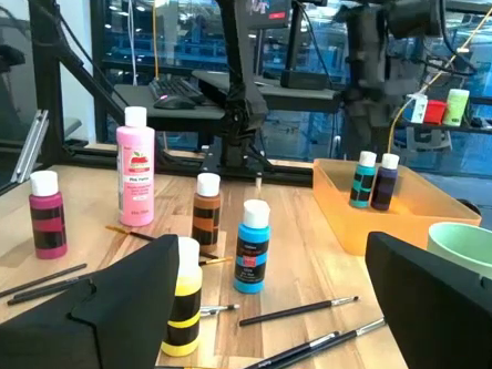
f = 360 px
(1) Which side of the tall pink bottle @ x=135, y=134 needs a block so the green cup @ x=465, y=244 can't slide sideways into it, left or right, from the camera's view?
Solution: right
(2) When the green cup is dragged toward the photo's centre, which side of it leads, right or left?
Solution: left
